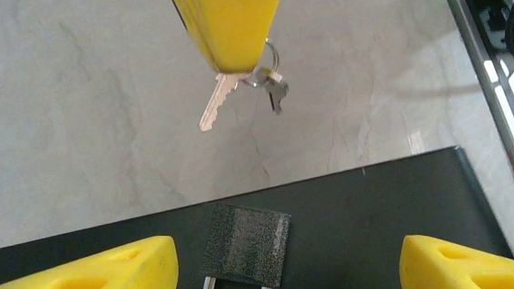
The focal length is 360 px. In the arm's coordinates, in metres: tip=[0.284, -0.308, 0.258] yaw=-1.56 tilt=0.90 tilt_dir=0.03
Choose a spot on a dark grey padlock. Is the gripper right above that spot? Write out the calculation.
Dark grey padlock: pixel (244, 243)
Going straight down, the gripper lands at: (292, 269)
Offset right in the picture ~ -0.019 m
Offset up in the picture ~ 0.009 m
Picture right, in the arm's axes = (cos(yaw), sin(yaw)) = (cos(-1.56), sin(-1.56)) = (0.011, -1.000)
Picture up, in the arm's axes = (-sin(yaw), cos(yaw)) = (1.000, 0.011)
Move = offset right * picture right + offset up * picture up = -0.019 * (0.011, -1.000) + 0.009 * (1.000, 0.011) = (0.009, 0.019) m
Goal = tip + move = (0.284, -0.308) + (0.009, 0.019) = (0.293, -0.289) m
Distance to move = sqrt(0.009**2 + 0.019**2) = 0.021 m
Lined up (within 0.02 m)? 0.021 >= 0.02, so no
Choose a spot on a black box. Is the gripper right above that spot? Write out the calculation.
Black box: pixel (383, 229)
Going straight down, the gripper lands at: (292, 269)
Offset right in the picture ~ 0.039 m
Offset up in the picture ~ 0.015 m
Picture right, in the arm's axes = (cos(yaw), sin(yaw)) = (cos(-1.56), sin(-1.56)) = (0.011, -1.000)
Picture up, in the arm's axes = (-sin(yaw), cos(yaw)) = (1.000, 0.011)
Move = offset right * picture right + offset up * picture up = 0.039 * (0.011, -1.000) + 0.015 * (1.000, 0.011) = (0.015, -0.039) m
Goal = tip + move = (0.284, -0.308) + (0.015, -0.039) = (0.299, -0.347) m
Distance to move = sqrt(0.015**2 + (-0.039)**2) = 0.042 m
Lined up (within 0.02 m)? 0.042 >= 0.02, so no
